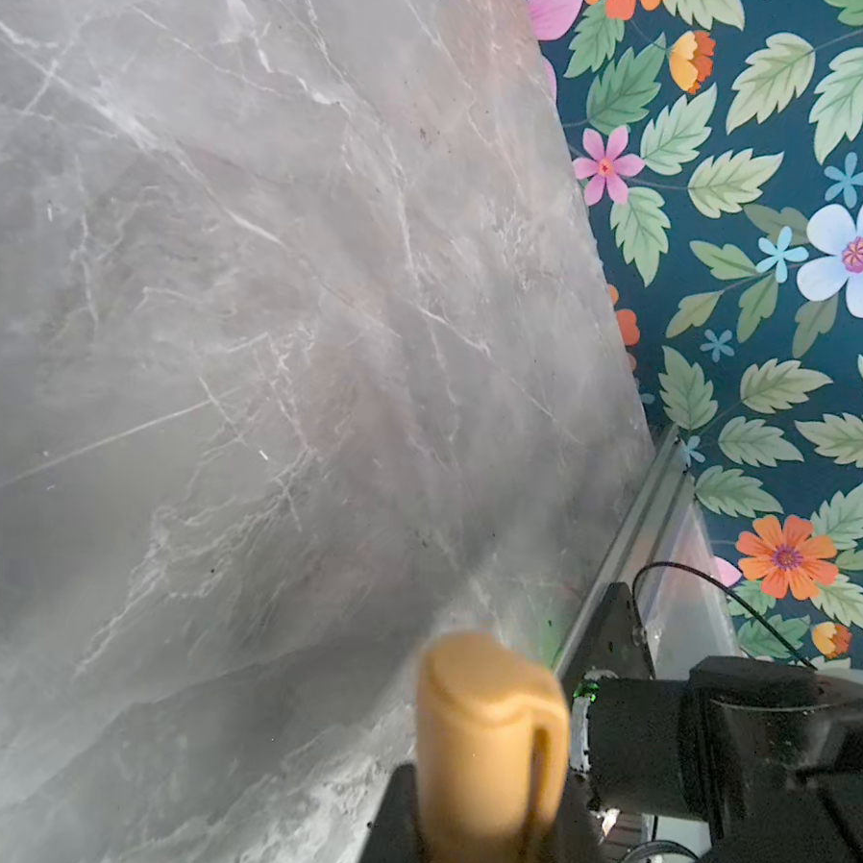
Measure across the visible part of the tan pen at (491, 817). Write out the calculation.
Real size ~ 1.6 cm
Edge pixels: (420, 817), (554, 817)
Size in the image = 554 - 420 = 134 px
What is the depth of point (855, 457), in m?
0.551
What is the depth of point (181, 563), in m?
0.189
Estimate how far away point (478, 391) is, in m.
0.336
